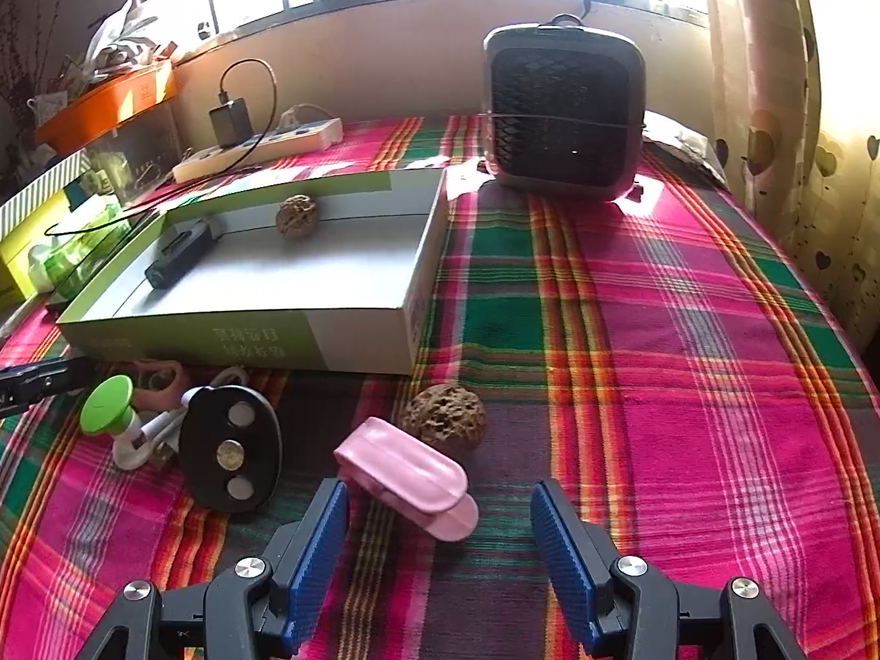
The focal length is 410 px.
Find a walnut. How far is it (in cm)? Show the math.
Pixel: (444, 415)
Edge pixels: (413, 397), (481, 436)
Span in the image = √((481 − 413)² + (436 − 397)²) = 78 px
Physical span ≈ 2.7 cm
Distance = focal length × physical span / span in the image = 410 × 2.7 / 78 = 14.2 cm
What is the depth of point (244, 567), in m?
0.074
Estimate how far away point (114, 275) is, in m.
0.221
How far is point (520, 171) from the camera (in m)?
0.259
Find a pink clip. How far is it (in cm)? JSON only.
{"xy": [407, 477], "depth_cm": 11.4}
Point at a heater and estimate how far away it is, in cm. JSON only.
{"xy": [565, 109], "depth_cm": 21.2}
